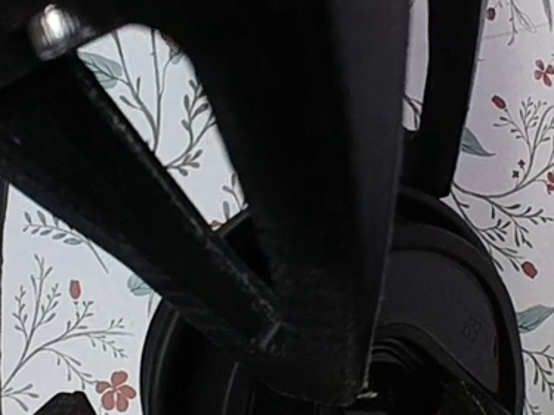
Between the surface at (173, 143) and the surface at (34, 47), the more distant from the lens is the surface at (173, 143).
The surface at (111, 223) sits 60 millimeters from the camera.
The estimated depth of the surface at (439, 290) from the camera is 104 millimeters.
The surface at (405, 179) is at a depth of 113 millimeters.
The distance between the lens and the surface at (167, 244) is 64 millimeters.
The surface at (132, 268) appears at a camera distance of 66 millimeters.
